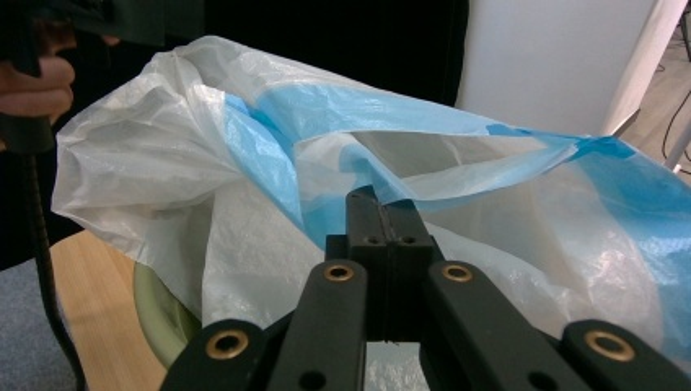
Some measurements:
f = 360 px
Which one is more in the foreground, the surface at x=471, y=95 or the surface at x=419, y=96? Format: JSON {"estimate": "surface at x=419, y=96"}
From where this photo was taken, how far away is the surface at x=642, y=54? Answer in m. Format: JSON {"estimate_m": 1.51}
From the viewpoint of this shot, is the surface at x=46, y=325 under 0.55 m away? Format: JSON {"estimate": false}
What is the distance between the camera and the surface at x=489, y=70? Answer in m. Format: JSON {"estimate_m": 1.82}
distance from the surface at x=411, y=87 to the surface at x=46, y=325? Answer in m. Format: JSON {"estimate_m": 1.64}
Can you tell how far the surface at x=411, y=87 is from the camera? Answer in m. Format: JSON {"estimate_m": 1.62}
